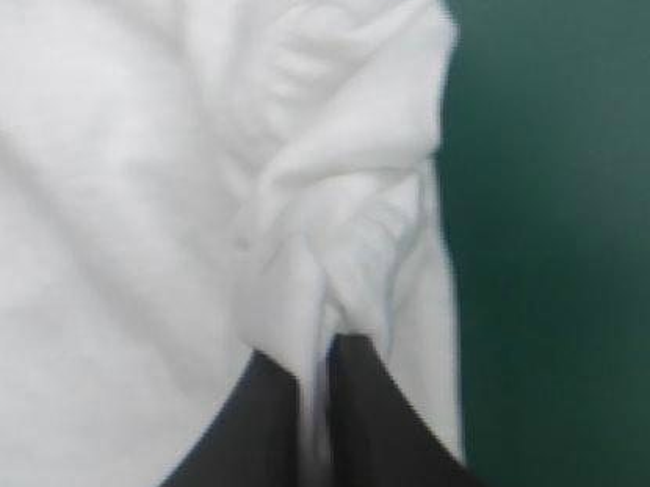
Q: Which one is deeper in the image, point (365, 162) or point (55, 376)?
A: The farther one is point (55, 376).
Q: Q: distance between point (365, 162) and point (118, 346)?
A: My estimate is 90 mm.
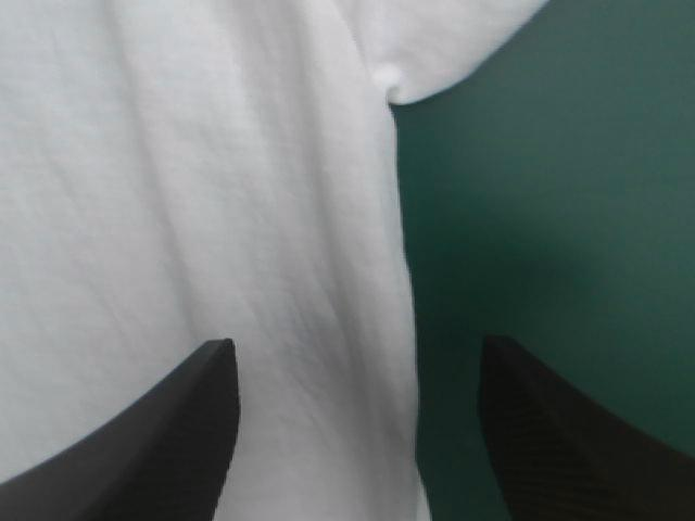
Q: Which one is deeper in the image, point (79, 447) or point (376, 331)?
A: The farther one is point (376, 331).
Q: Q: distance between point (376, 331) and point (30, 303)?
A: My estimate is 93 mm.
